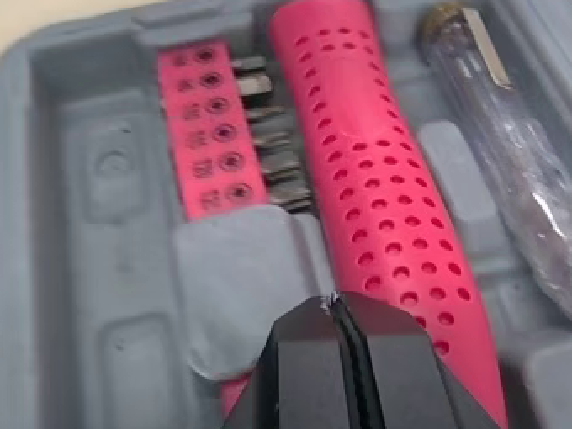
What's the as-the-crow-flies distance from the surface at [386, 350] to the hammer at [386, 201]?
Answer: Roughly 5.1cm
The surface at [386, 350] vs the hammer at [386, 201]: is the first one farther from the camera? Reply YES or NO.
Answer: NO
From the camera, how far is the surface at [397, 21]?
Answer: Roughly 15.6cm
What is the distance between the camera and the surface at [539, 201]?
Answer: Roughly 13.2cm
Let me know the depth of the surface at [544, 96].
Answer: Roughly 14.1cm
